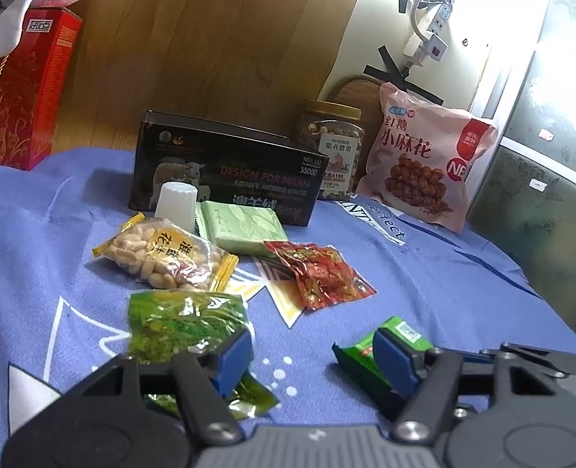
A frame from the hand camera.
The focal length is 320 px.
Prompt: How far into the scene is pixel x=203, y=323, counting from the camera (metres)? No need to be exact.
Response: 0.16 metres.

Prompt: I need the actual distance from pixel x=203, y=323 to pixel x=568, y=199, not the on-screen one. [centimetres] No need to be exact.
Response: 71 centimetres.

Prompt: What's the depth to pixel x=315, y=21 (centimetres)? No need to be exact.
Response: 45 centimetres.

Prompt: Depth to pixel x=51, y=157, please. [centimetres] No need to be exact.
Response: 35 centimetres.

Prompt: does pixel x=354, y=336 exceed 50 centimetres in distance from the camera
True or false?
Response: False.

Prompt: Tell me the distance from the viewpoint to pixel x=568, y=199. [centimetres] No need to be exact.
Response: 48 centimetres.

